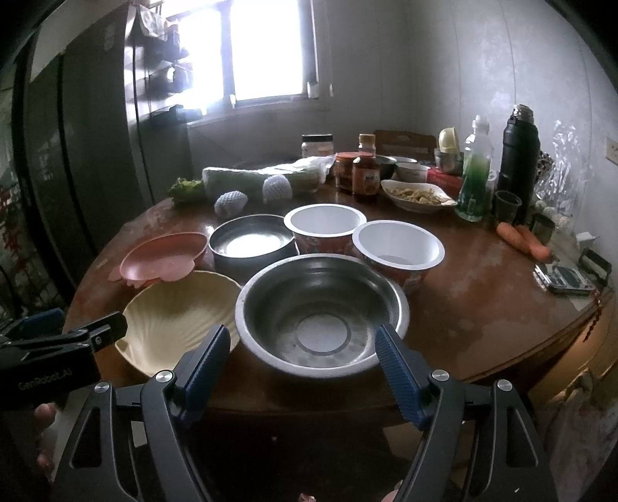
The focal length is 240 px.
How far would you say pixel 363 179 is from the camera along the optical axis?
1.546ft

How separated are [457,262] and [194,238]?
1.333ft

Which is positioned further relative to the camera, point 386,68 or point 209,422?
point 386,68

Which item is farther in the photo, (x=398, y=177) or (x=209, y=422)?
(x=398, y=177)

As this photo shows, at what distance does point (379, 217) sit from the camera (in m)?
0.44

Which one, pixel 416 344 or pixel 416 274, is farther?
pixel 416 274

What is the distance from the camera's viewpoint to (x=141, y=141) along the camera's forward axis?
761 millimetres

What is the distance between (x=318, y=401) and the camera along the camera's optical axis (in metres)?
0.16

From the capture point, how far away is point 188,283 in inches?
10.16

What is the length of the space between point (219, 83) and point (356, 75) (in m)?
0.87

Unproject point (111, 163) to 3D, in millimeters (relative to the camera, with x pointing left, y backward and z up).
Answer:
(834, -709, 436)

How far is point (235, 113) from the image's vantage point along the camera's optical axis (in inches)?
48.28

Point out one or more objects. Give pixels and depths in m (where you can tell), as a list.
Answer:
- steel bowl (322,308): 0.242 m
- black flask (516,155)

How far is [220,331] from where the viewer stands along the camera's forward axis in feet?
0.34

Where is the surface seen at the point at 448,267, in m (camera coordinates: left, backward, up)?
(-0.205, -0.297, -0.005)

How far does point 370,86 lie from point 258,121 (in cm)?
74.0

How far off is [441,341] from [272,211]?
1.274 feet

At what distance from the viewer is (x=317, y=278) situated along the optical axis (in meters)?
0.25
